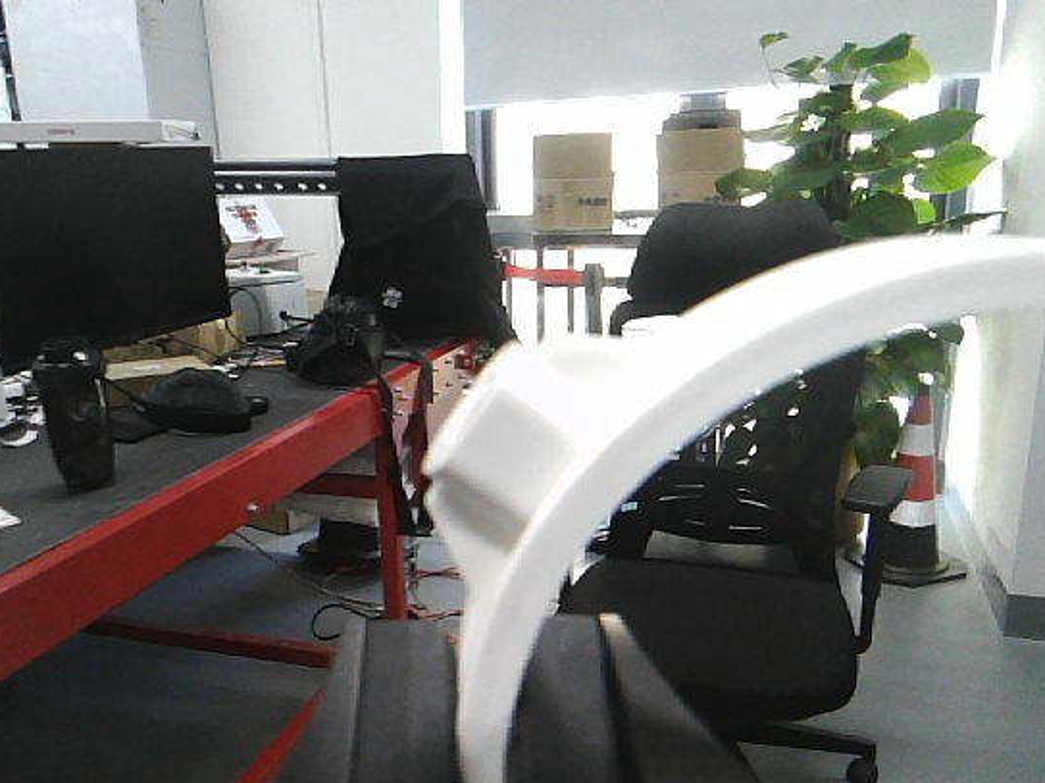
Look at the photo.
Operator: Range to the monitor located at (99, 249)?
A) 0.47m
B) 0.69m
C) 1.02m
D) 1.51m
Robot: D)
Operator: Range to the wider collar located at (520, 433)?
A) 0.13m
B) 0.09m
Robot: B)
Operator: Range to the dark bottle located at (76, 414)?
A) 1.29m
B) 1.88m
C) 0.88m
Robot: A)
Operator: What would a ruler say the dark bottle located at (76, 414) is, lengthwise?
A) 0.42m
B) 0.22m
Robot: B)
